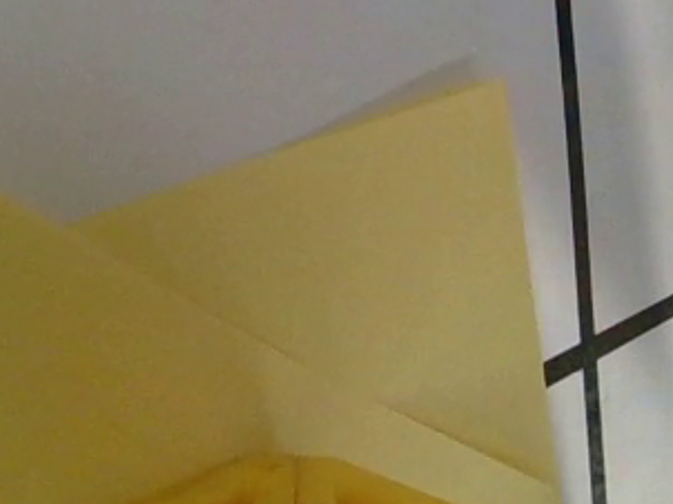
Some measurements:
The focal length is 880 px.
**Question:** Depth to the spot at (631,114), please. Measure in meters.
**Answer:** 0.141 meters

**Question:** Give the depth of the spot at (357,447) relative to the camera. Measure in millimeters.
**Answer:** 104 millimeters

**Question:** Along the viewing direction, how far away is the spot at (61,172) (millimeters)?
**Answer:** 77 millimeters

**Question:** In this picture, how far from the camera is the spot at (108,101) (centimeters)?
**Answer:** 8.0 centimeters

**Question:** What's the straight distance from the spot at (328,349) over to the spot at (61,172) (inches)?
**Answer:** 1.5 inches

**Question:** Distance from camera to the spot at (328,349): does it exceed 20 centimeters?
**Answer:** no

